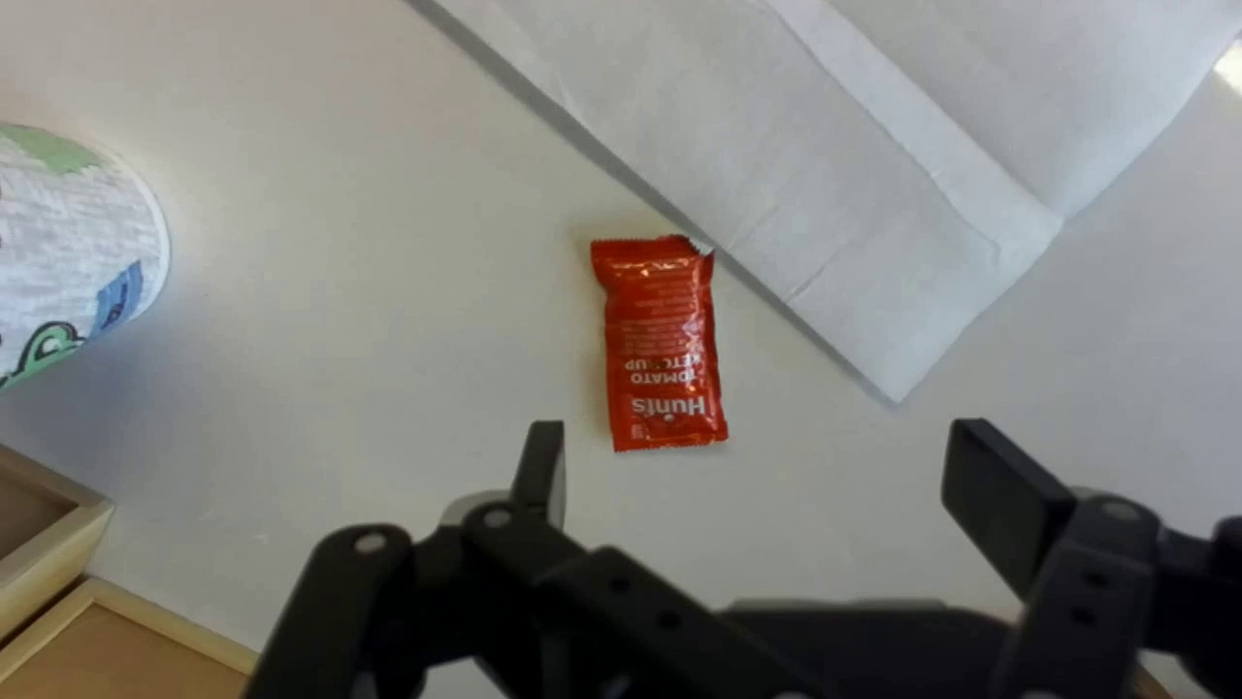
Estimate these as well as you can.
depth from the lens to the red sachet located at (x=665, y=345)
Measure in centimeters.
Close to 22.2 cm.
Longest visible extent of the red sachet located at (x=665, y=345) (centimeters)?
I make the red sachet located at (x=665, y=345) about 6.7 cm.
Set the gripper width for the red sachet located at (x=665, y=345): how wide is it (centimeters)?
It's about 3.4 cm across.
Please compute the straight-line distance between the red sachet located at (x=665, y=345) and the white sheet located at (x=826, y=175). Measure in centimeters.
Around 7.0 cm.
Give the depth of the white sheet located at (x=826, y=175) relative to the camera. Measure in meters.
0.214 m or so.
